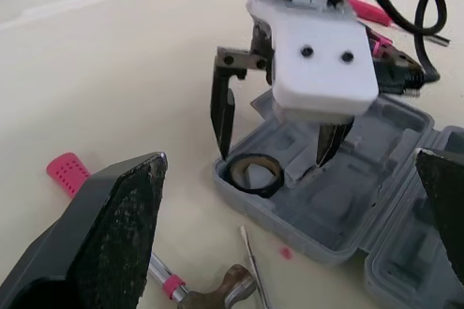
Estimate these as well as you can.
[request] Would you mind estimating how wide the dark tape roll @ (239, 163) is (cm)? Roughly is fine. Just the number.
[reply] 5
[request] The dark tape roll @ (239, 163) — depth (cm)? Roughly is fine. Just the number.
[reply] 29
